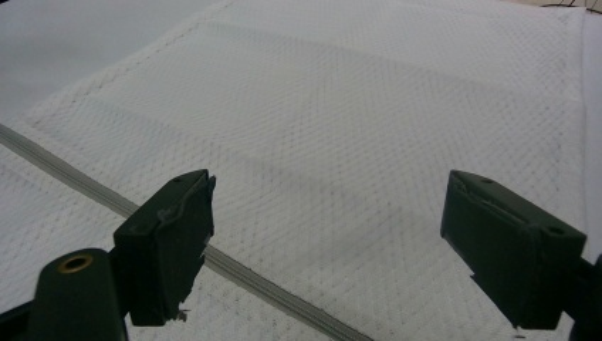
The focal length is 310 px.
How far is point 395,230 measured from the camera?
18.0 cm

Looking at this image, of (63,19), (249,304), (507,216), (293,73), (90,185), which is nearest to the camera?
(507,216)

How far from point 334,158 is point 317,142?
0.020 m

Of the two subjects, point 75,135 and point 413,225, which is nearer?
point 413,225

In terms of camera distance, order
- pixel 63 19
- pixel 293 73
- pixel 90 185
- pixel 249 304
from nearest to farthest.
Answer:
pixel 249 304 → pixel 90 185 → pixel 293 73 → pixel 63 19

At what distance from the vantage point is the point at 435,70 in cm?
28.6

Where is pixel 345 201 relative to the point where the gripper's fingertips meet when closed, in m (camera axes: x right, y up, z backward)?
(0.019, -0.013, -0.081)

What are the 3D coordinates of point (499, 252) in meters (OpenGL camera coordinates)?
(0.047, -0.019, -0.073)

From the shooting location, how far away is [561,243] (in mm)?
62

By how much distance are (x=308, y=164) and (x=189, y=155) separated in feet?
0.283

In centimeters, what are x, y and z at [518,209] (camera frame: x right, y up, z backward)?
(5.1, -0.9, -7.1)

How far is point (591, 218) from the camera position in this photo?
182 mm

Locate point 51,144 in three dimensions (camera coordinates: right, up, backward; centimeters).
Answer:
(-19.2, 2.0, -23.6)

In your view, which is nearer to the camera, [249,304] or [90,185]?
[249,304]

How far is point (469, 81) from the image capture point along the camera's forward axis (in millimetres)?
274

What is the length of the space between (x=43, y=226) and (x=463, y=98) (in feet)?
1.042

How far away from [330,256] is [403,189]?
2.63 inches

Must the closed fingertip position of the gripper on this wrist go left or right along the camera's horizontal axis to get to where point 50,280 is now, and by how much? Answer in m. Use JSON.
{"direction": "left", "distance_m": 0.056}

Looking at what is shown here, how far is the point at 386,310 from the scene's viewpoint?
0.153 meters

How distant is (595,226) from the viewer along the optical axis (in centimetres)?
17.8

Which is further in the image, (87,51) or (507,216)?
(87,51)

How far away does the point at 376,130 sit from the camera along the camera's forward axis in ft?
0.772

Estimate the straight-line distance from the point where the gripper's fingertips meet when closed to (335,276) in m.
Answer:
0.073

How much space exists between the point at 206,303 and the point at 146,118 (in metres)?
0.164

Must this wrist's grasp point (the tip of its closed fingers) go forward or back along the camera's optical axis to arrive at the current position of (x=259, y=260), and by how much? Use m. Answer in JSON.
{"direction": "forward", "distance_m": 0.057}

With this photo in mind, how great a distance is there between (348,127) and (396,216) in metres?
0.083

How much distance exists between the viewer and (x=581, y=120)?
9.36 inches
